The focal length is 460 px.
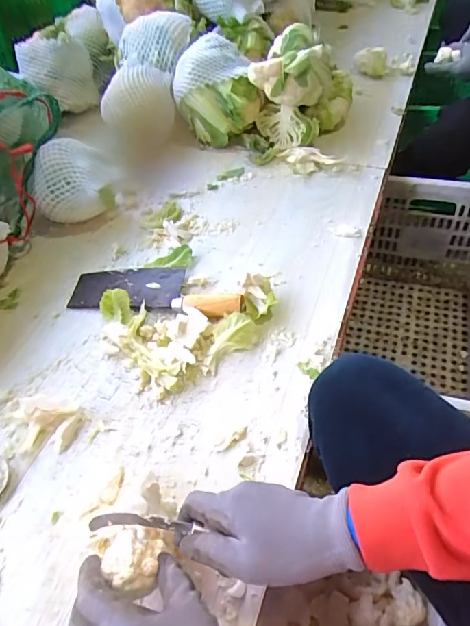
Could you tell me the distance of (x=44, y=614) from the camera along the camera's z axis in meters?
0.435

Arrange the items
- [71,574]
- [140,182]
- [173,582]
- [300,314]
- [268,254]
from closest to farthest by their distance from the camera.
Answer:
[173,582] < [71,574] < [300,314] < [268,254] < [140,182]

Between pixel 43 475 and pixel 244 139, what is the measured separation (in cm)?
75.9

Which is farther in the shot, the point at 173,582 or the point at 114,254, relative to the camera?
the point at 114,254

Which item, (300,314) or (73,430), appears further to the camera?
(300,314)

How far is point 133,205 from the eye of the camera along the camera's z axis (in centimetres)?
86.1

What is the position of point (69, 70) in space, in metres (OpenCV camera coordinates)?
(-0.375, -0.551, 1.051)

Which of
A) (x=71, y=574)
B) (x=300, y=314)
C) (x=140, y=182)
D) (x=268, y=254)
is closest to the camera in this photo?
(x=71, y=574)

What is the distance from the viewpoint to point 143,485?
1.413 feet

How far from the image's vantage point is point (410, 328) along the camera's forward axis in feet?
3.416

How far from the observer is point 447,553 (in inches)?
12.93

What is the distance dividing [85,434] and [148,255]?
12.68 inches

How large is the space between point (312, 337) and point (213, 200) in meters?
0.360

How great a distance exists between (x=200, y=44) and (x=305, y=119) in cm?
25.9

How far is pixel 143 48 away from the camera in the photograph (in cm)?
95.2

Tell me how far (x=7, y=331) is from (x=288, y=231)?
465 millimetres

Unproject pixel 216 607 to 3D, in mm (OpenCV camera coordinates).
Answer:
(-17, 273, 429)

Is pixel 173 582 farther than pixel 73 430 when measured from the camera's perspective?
No

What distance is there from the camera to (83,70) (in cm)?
108.5

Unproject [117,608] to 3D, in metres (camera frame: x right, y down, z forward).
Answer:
(-0.084, 0.211, 0.331)

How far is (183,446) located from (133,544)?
0.547ft

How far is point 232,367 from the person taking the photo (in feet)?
1.989

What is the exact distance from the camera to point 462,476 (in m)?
0.323
